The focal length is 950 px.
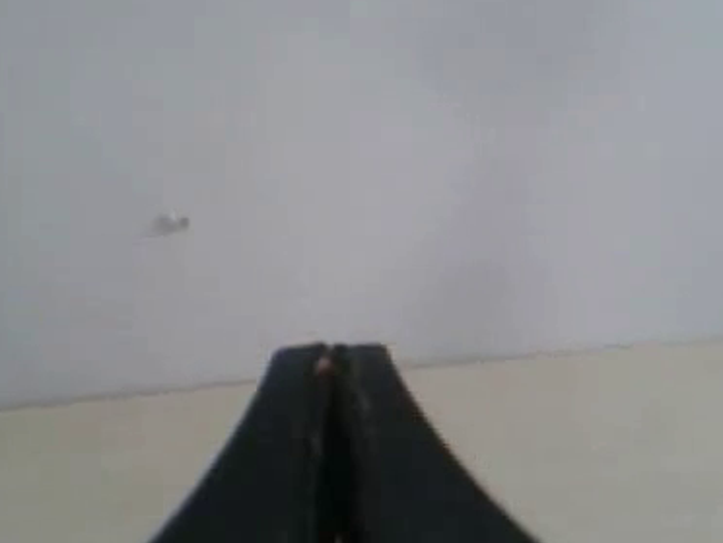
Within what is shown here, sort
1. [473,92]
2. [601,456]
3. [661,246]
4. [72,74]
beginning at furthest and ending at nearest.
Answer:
[661,246]
[601,456]
[473,92]
[72,74]

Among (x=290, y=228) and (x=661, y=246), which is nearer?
(x=290, y=228)

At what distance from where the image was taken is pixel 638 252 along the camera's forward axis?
0.731 metres

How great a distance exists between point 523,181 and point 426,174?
7.4cm

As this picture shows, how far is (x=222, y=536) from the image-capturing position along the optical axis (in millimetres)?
78

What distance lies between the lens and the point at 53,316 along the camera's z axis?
0.597 metres

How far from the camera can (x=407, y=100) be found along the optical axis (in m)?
0.593

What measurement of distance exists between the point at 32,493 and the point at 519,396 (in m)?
0.346

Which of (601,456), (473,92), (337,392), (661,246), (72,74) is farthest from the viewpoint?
(661,246)

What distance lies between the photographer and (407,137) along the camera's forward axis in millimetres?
608

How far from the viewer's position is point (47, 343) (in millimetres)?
606

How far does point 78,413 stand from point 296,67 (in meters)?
0.274

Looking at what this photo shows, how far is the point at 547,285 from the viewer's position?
72.0cm

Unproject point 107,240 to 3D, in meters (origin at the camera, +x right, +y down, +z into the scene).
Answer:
(-0.155, -0.019, 0.581)

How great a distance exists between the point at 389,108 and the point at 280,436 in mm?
513

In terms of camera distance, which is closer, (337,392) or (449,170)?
(337,392)

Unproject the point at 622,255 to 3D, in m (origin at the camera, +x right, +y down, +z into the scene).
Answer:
(0.194, -0.013, 0.727)

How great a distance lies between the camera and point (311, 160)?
59.5cm

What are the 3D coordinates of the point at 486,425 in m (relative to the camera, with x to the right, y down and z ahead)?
(0.087, 0.105, 0.689)

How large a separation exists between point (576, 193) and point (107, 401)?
35.3 cm

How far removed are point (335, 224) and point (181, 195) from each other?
106 millimetres

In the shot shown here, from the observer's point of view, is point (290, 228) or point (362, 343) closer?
point (290, 228)

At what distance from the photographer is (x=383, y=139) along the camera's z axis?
60.4cm
